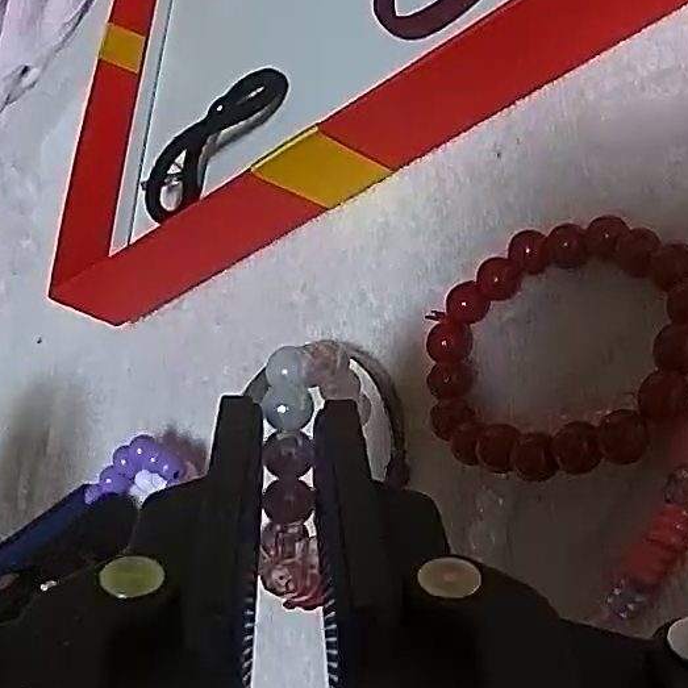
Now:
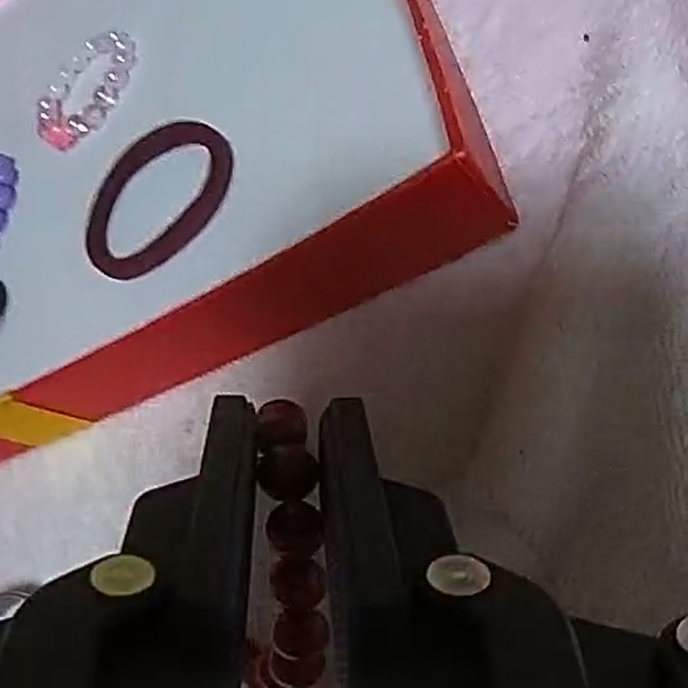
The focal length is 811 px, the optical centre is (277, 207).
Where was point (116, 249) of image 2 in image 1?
[405, 10]
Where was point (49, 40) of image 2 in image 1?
out of view
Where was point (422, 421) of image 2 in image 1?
out of view
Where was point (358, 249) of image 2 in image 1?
out of view
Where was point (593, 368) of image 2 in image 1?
out of view
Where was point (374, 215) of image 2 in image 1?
out of view
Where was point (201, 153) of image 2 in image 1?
out of view
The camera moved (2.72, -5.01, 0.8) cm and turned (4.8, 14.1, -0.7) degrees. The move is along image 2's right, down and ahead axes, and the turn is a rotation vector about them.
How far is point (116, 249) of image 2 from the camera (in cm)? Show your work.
In image 1: (405, 10)
Lens distortion: small
Without the rotation = (405, 10) rotated by (-4.8, -14.1, 0.7) degrees = (206, 83)
Parallax in y = 83 - 249 = -166 px
Pixels from centre = 83 - 207 = -124 px
Depth = (focal length * move down - pixels from centre * move ahead) / parallax = (811 * (-5.01) - (-124) * 0.8) / (-166) = (-4063.11 - (-99.2)) / (-166) = -3963.91 / (-166) = 23.9 cm
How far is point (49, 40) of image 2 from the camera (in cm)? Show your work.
In image 1: out of view, so can't triangulate
Depth by eye ≈ 33.6 cm
